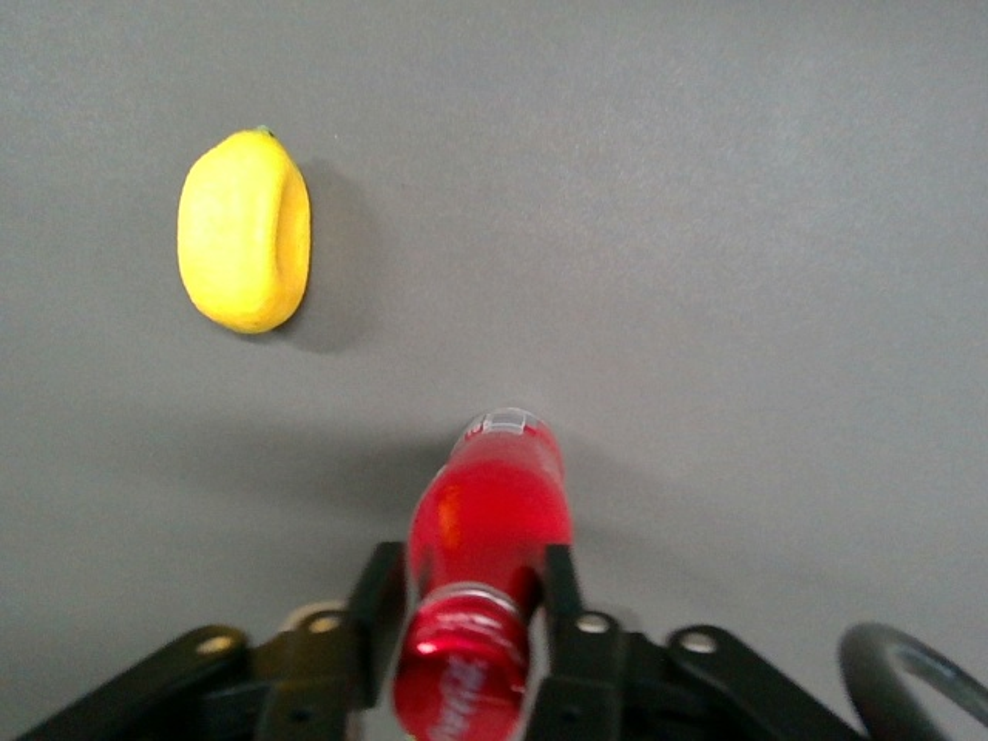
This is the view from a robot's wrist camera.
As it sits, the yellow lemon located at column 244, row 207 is 0.051m tall.
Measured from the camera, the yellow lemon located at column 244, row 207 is 0.230m away.
